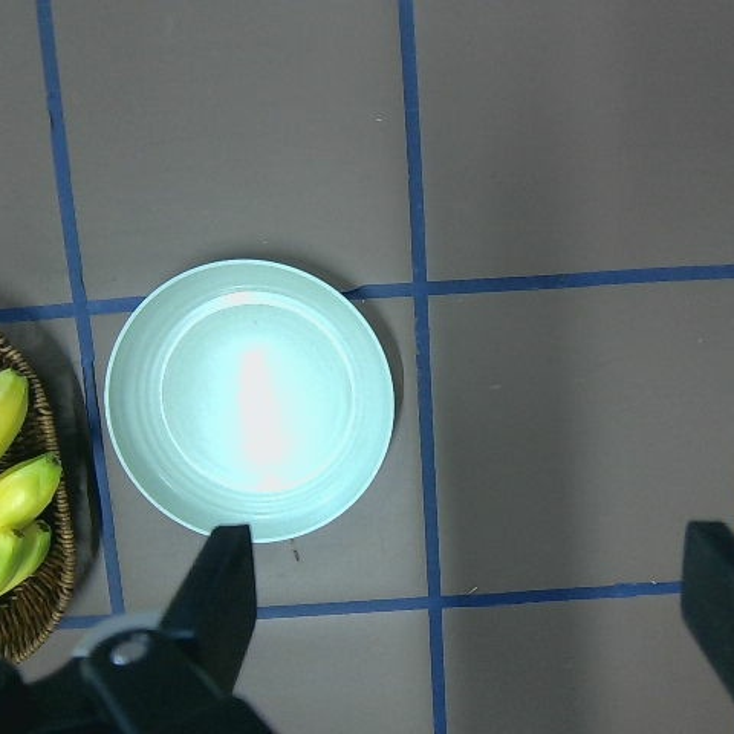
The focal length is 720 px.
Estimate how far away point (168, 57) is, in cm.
47.3
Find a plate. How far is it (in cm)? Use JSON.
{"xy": [248, 389], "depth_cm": 50.6}
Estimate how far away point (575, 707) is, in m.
0.558
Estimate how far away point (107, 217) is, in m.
0.489
